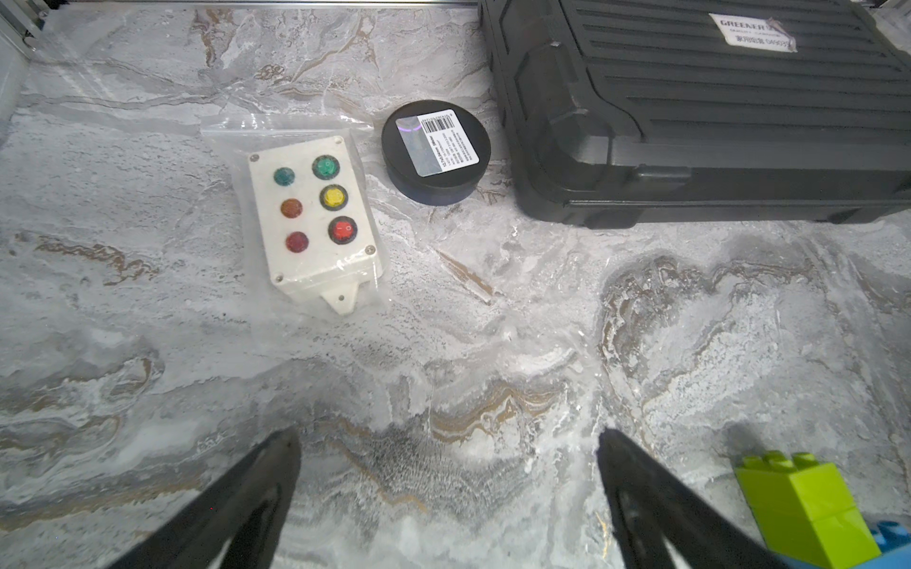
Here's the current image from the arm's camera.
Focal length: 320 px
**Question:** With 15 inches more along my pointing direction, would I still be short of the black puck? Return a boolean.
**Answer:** False

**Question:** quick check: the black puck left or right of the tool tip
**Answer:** left

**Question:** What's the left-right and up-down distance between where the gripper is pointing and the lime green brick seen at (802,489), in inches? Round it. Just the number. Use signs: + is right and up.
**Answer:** 7, -3

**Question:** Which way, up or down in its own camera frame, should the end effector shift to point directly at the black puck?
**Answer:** up

